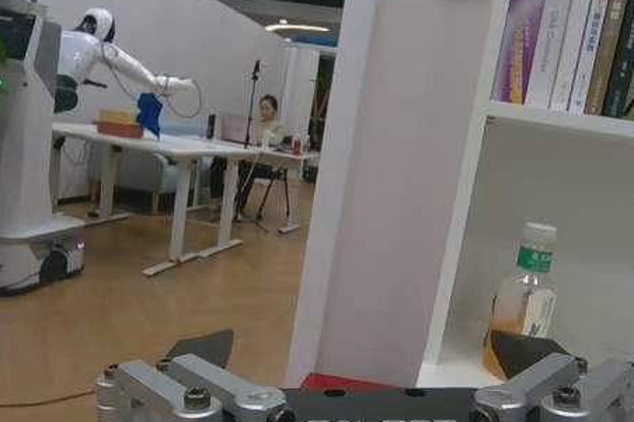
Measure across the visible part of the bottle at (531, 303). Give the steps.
Physical span ≈ 7.1 cm
Opposite edges: (495, 295), (553, 308)
Span in pixels = √((553 - 495)² + (308 - 295)²) = 59 px
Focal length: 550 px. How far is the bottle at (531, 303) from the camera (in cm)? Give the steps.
Depth = focal length · physical span / span in pixels = 550 · 7.1 / 59 = 66.2 cm
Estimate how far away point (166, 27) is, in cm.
528.3
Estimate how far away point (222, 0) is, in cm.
632.4
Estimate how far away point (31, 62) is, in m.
2.415
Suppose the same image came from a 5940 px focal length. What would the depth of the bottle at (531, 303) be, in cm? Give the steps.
Depth = focal length · physical span / span in pixels = 5940 · 7.1 / 59 = 714.8 cm
